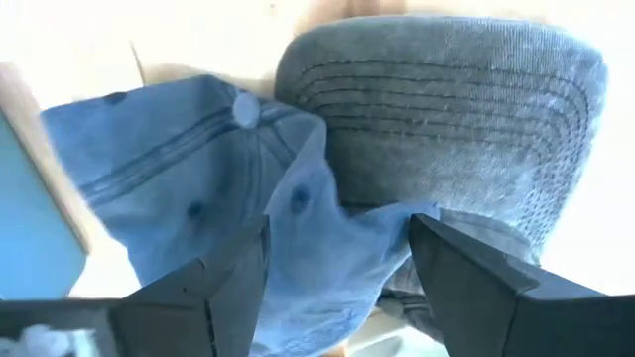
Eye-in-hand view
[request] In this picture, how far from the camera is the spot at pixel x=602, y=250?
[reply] 21.2 cm
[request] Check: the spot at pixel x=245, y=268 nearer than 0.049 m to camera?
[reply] nope
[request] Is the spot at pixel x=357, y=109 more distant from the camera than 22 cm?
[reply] nope
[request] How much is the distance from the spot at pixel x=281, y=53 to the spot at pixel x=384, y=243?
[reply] 12.0 cm
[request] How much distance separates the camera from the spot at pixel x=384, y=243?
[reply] 11.3 cm
